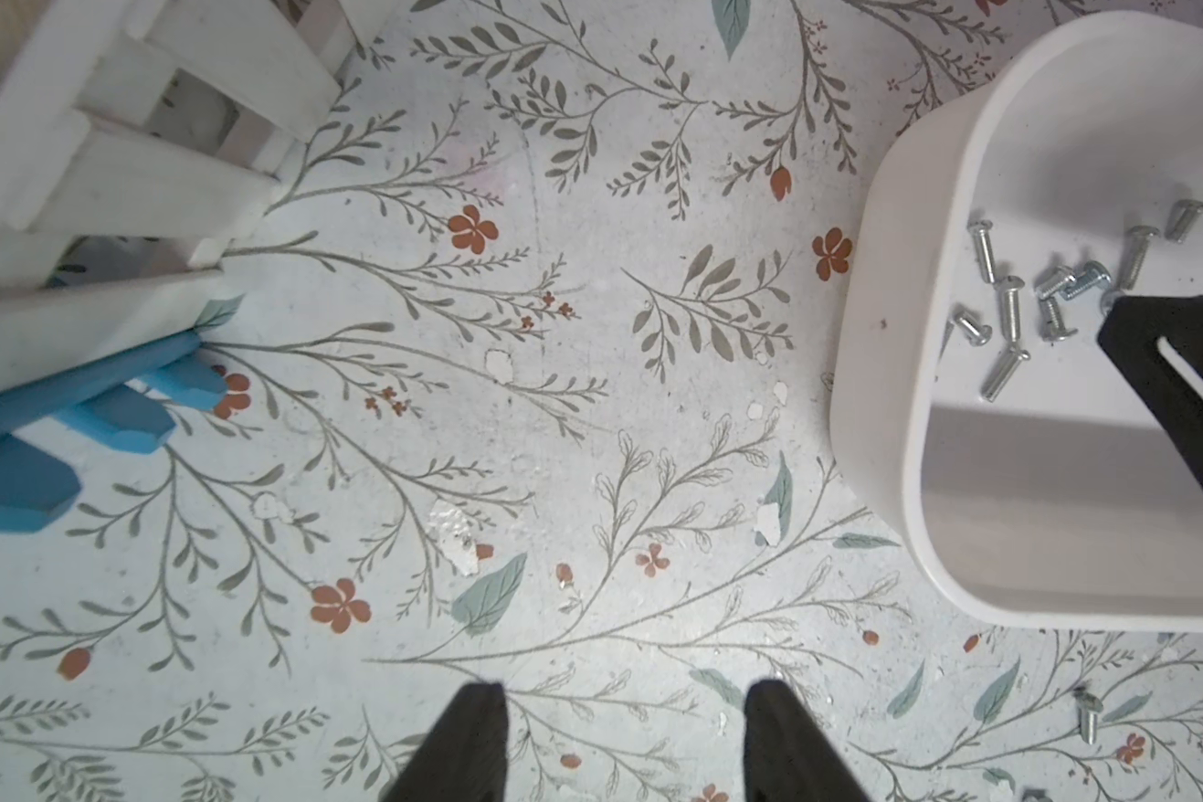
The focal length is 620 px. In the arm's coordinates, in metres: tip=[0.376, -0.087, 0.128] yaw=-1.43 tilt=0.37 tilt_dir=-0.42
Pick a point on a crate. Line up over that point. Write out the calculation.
Crate: pixel (112, 134)
Going straight down, the gripper lands at: (566, 465)
Gap right in the image ≈ -0.078 m
Gap up in the image ≈ 0.085 m
Image right, in the arm's axes = (cos(yaw), sin(yaw)) = (cos(-1.43), sin(-1.43)) = (0.140, -0.990)
Image up, in the arm's axes = (-sin(yaw), cos(yaw)) = (0.990, 0.140)
Move = gap right × image right + gap up × image up = -0.078 × (0.140, -0.990) + 0.085 × (0.990, 0.140) = (0.073, 0.089) m
Goal = tip + move = (0.376, -0.087) + (0.073, 0.089) = (0.449, 0.002) m
Length of the move = √(0.073² + 0.089²) = 0.115 m
Already lined up (within 0.02 m)? 0.115 ≥ 0.02, so no
